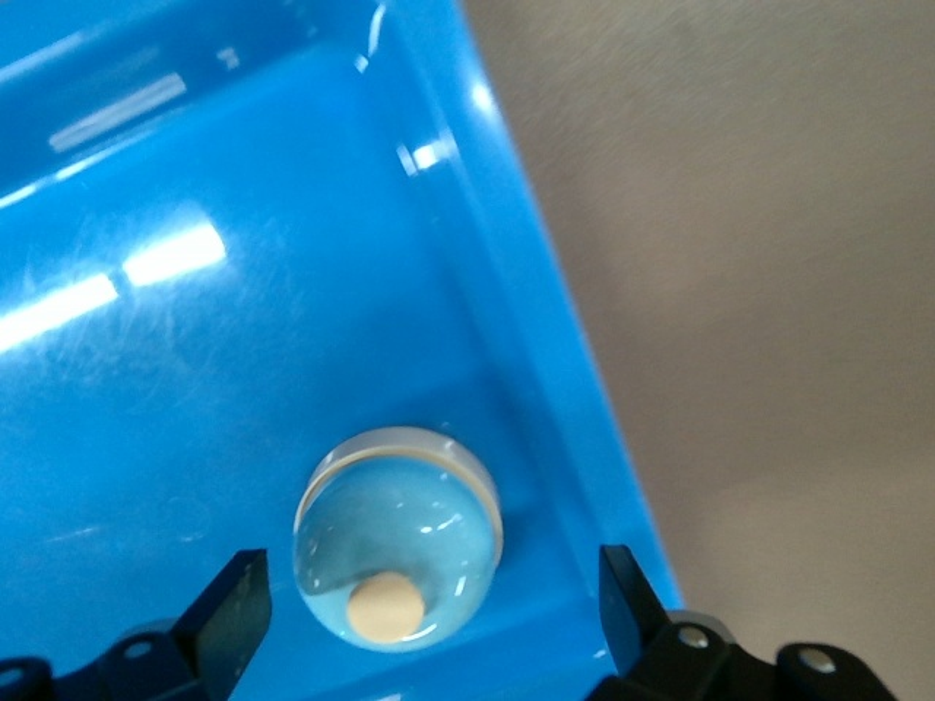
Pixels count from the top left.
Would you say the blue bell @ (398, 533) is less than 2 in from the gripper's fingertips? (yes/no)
Yes.
